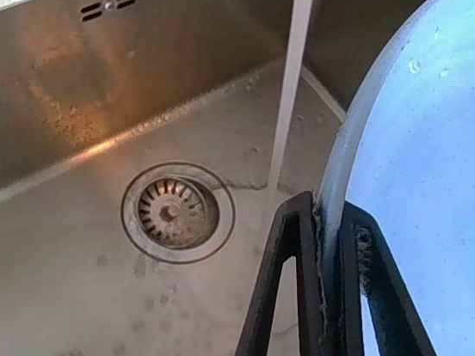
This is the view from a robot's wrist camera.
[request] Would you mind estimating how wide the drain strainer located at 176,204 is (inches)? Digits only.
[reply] 4.7
